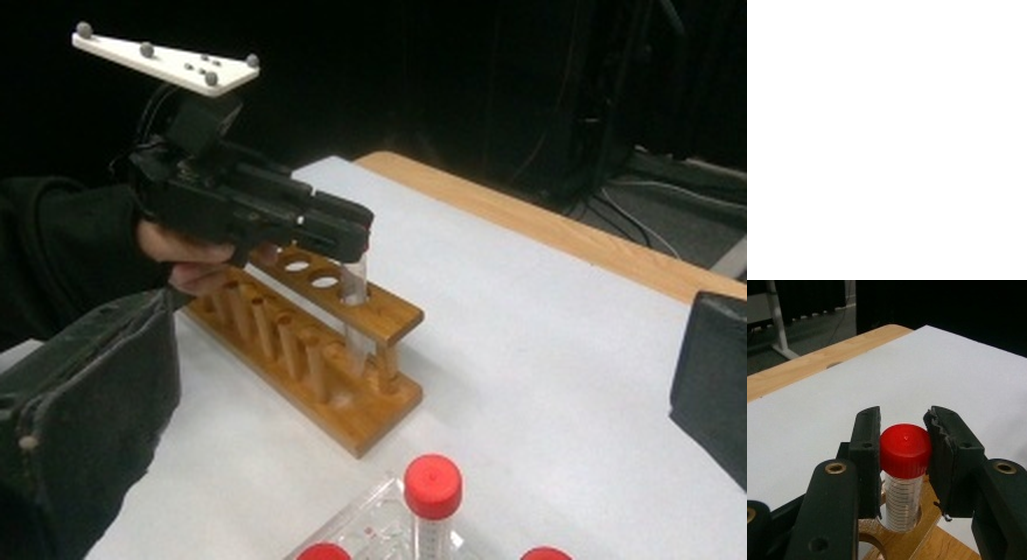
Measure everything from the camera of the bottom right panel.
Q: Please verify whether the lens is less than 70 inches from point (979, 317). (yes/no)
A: Yes.
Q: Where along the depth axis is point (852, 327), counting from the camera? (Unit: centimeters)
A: Close to 217.9 centimeters.
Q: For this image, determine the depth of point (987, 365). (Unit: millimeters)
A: About 440 millimeters from the camera.
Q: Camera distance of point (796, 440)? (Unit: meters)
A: 0.276 meters.
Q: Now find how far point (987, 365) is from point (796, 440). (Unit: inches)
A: Roughly 13.3 inches.
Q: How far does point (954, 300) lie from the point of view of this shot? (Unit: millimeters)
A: 1041 millimeters.
